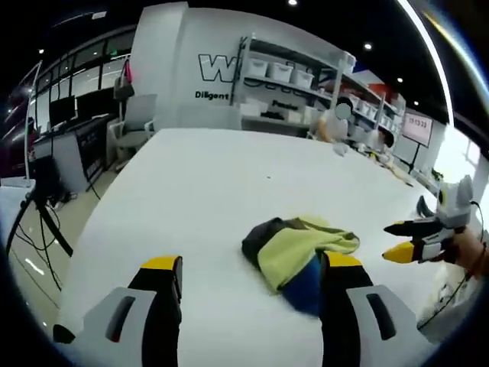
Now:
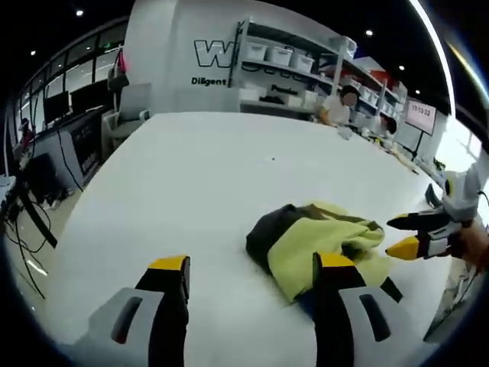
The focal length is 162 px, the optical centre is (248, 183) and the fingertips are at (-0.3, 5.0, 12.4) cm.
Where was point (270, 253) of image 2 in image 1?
[259, 254]
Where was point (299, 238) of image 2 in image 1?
[282, 244]
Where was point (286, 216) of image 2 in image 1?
[273, 227]
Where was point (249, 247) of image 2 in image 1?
[243, 250]
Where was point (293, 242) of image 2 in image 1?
[277, 247]
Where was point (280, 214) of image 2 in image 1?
[269, 225]
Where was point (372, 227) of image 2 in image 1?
[349, 237]
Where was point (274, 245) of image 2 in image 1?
[262, 249]
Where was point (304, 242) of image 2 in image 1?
[286, 247]
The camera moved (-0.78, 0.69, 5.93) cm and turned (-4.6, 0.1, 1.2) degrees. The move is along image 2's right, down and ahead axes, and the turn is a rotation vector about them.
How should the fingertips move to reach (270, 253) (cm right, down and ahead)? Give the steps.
Match in image 1: (259, 254)
Lens distortion: too large to triangulate
Estimated depth ≈ 17.3 cm
Right of the camera ≈ 2.5 cm
Down from the camera ≈ 8.1 cm
Offset = (right, down, depth) - fingertips = (2.5, 8.1, 17.3) - (-0.3, 5.0, 12.4) = (2.8, 3.1, 4.9) cm
Is that point where the fingertips would close? no
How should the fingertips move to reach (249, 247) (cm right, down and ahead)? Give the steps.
Match in image 1: (243, 250)
Lens distortion: too large to triangulate
Estimated depth ≈ 19.2 cm
Right of the camera ≈ 0.2 cm
Down from the camera ≈ 8.0 cm
Offset = (right, down, depth) - fingertips = (0.2, 8.0, 19.2) - (-0.3, 5.0, 12.4) = (0.5, 3.0, 6.8) cm
Is that point where the fingertips would close? no
